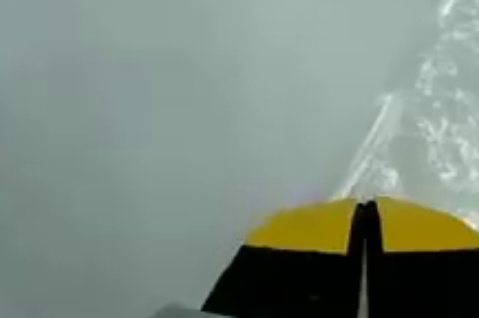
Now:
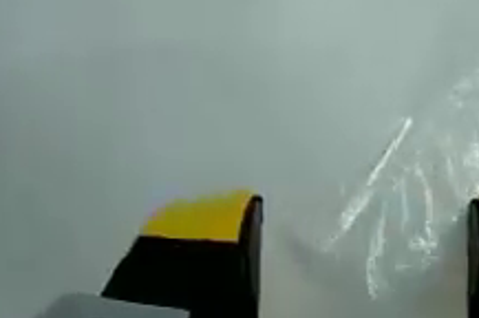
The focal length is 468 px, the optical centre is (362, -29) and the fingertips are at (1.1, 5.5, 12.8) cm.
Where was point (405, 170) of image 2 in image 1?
[374, 163]
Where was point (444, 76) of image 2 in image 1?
[411, 65]
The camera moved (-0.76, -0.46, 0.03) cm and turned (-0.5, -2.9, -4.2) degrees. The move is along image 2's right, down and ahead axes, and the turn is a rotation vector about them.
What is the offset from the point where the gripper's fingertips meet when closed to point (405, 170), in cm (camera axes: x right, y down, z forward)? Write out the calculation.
Match in image 1: (374, 163)
Lens distortion: too large to triangulate
Estimated depth: about 13.8 cm
Right of the camera: about 1.4 cm
Down from the camera: about 6.3 cm
Offset = (right, down, depth) - fingertips = (1.4, 6.3, 13.8) - (1.1, 5.5, 12.8) = (0.3, 0.8, 1.0) cm
Between the fingers? maybe
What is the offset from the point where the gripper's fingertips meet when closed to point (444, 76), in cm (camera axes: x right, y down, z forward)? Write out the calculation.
Match in image 1: (411, 65)
Lens distortion: too large to triangulate
Estimated depth: about 16.5 cm
Right of the camera = (x - centre x) * depth / focal length = (444 - 362) * 16.5 / 468 = 2.9 cm
Down from the camera = (y - centre y) * depth / focal length = (76 - (-29)) * 16.5 / 468 = 3.7 cm
Offset = (right, down, depth) - fingertips = (2.9, 3.7, 16.5) - (1.1, 5.5, 12.8) = (1.8, -1.8, 3.7) cm
Between the fingers? no
